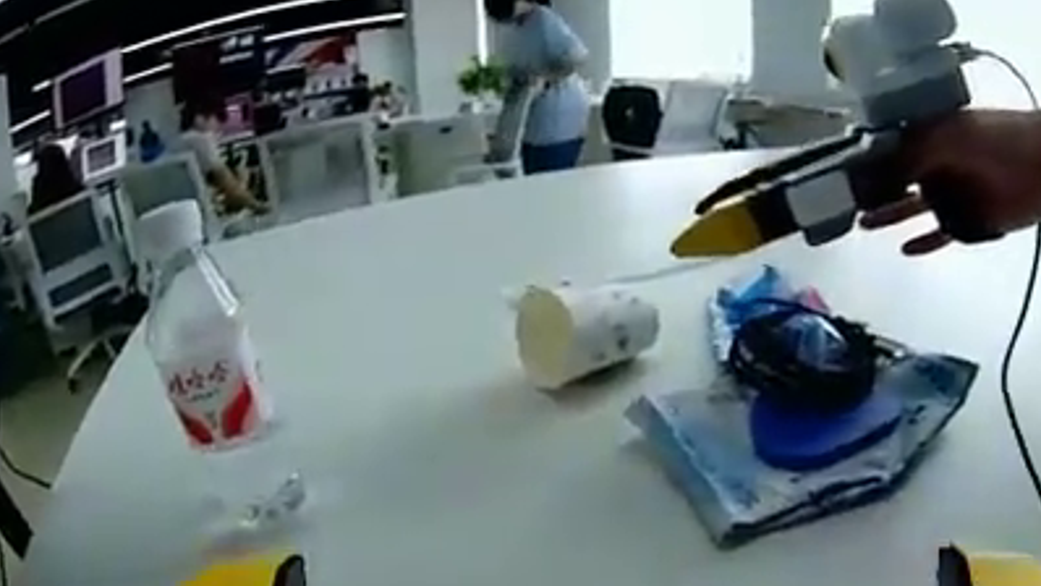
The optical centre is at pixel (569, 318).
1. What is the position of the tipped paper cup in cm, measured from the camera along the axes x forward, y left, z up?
(34.2, 1.6, -0.2)
